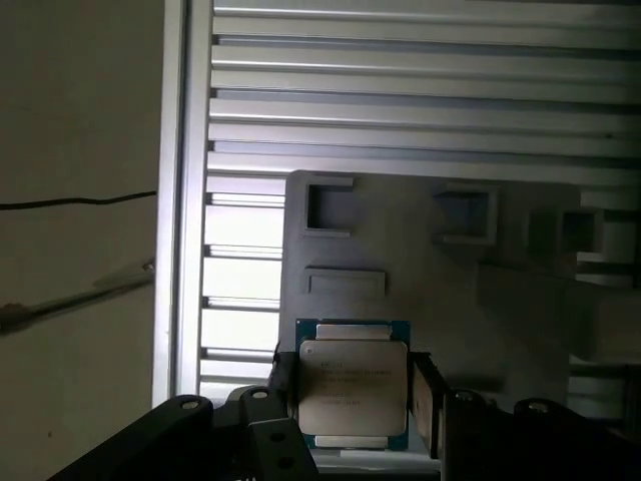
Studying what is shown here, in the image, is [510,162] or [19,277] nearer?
[510,162]

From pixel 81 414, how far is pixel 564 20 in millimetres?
1436

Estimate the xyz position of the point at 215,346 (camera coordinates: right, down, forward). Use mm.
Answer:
(-81, 78, 304)

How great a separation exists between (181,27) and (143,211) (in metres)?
0.957

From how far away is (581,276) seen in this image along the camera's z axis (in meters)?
0.297

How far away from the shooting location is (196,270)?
11.89 inches

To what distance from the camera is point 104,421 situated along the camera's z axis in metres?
1.177

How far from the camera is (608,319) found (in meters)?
0.153

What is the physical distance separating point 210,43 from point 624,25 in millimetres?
306

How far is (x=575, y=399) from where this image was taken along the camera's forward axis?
0.300 meters

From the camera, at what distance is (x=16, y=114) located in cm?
115.1

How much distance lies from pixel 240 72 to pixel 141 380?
112.0 centimetres

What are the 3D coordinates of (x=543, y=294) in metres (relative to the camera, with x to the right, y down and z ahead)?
(0.112, 0.024, 0.198)

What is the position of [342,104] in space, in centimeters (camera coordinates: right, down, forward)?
(1.5, -10.5, 29.6)

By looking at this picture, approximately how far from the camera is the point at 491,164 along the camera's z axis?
29.4 cm

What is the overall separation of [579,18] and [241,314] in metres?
0.334

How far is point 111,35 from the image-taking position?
3.723 feet

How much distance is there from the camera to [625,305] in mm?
152

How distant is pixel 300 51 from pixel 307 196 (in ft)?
0.398

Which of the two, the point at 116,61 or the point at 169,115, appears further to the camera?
the point at 116,61

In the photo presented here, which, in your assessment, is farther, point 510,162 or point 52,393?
point 52,393
